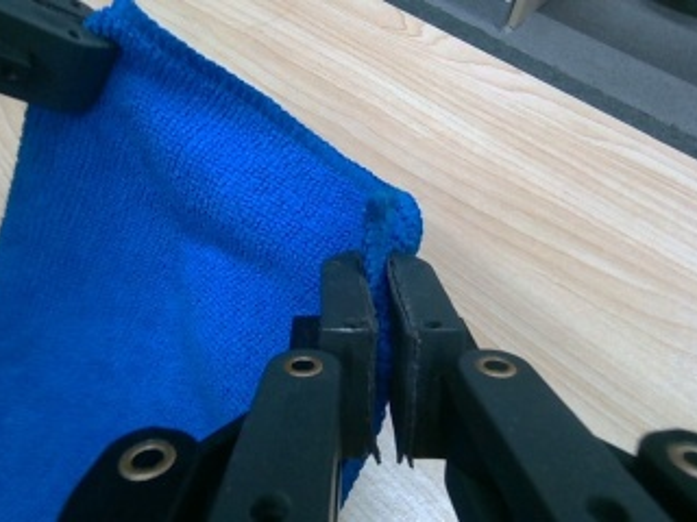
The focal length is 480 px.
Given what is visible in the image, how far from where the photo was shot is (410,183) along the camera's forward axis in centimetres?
26.0

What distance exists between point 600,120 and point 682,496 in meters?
0.297

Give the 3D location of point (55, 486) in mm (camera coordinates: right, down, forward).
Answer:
(-106, 82, 166)

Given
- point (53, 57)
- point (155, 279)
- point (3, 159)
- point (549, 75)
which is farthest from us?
point (549, 75)

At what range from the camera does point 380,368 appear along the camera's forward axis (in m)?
0.089

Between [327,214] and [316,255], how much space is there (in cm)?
1.1

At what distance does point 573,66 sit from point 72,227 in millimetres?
1405

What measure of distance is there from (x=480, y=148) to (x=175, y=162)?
0.639 ft

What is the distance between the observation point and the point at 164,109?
13.0 cm

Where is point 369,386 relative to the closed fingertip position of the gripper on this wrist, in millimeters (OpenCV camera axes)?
(-2, 14, -35)

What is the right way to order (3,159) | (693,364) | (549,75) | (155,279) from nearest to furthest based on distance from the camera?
(155,279) < (693,364) < (3,159) < (549,75)

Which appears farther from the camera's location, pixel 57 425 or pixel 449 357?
pixel 57 425

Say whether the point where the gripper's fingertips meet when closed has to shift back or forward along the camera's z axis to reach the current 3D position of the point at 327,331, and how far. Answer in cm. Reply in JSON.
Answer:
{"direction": "back", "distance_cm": 3.7}

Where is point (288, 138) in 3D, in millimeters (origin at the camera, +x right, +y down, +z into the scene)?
(-17, -34, 132)

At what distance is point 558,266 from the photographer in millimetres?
239

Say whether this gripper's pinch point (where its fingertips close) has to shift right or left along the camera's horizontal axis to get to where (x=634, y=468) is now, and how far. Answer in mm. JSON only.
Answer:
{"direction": "right", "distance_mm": 29}

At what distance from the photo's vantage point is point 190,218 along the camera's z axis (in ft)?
0.462

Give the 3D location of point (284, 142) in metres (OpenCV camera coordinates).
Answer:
(-0.018, -0.033, 0.132)

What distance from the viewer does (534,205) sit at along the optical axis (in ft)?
0.846

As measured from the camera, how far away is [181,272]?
0.493ft

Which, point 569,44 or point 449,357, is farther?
point 569,44

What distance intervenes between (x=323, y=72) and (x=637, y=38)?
1421 mm

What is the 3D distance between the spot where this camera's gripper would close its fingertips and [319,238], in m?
0.018

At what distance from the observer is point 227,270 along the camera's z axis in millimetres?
142

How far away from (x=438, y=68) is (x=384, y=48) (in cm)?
4.0

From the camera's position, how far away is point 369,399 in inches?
3.06

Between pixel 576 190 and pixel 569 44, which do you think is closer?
pixel 576 190
